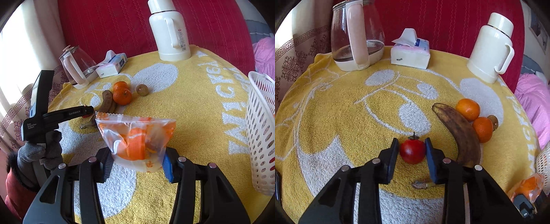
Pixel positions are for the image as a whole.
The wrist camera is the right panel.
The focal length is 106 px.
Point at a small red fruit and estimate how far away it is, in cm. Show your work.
Pixel: (412, 151)
Edge pixels: (403, 160), (423, 141)
Size in the image = √((423 - 403)² + (160 - 141)²) = 28 px
Real size ≈ 3.0 cm
Depth = focal length × real size / size in the image = 106 × 3.0 / 28 = 11.4 cm
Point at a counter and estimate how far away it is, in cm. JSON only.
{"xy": [343, 120], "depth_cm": 13.2}
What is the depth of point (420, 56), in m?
0.218
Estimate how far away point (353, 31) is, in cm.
11.3
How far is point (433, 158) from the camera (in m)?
0.083
